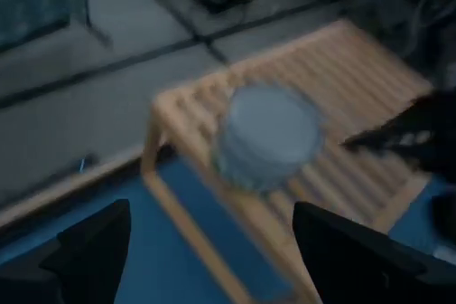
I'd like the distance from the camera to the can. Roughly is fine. 9 in, roughly.
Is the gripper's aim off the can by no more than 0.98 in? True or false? False.
